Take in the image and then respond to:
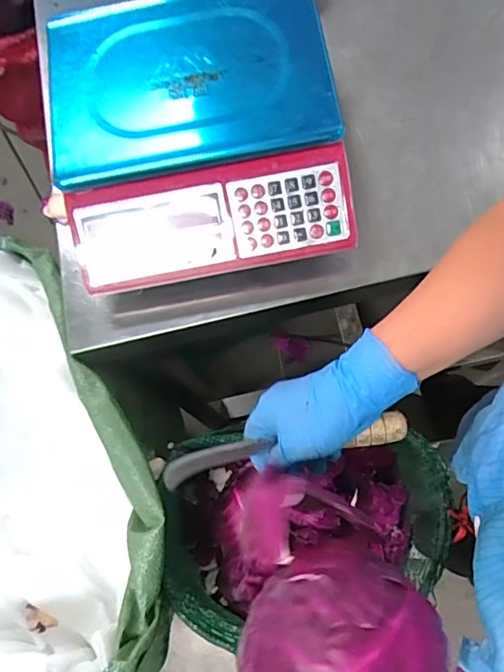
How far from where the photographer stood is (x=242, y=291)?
23.57 inches

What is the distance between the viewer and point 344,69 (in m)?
0.690

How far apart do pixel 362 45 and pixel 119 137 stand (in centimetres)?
36.2

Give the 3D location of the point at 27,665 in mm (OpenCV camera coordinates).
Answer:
(-224, 330, 505)

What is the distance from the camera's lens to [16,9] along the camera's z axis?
44.72 inches

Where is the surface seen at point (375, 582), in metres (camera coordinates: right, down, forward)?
(0.071, 0.142, 0.282)

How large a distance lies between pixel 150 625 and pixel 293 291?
0.397 m

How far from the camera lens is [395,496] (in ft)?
2.366

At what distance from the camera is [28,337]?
25.82 inches

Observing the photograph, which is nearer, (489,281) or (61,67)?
(489,281)

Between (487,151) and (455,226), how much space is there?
102mm

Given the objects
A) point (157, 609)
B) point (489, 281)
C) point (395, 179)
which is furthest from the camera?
point (395, 179)

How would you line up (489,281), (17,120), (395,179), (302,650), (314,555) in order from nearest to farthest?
(302,650) → (314,555) → (489,281) → (395,179) → (17,120)

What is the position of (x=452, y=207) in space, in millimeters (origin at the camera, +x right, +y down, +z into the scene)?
(233, -148, 591)

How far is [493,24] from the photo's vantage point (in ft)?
2.147

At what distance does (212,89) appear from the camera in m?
0.549

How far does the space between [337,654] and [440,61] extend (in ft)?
2.200

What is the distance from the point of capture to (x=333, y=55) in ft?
2.293

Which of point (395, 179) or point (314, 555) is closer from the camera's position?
point (314, 555)

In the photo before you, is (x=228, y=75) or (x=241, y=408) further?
(x=241, y=408)

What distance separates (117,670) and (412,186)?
2.023 feet

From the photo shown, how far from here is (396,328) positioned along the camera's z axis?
36.7 centimetres

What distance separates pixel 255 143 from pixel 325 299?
0.181 metres
